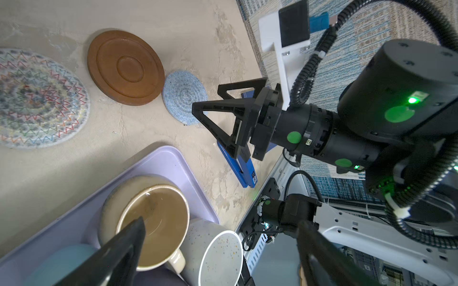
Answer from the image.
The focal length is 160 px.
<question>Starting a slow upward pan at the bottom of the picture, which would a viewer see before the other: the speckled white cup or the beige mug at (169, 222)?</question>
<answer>The speckled white cup</answer>
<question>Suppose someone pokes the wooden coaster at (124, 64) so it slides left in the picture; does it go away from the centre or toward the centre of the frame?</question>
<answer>Away from the centre</answer>
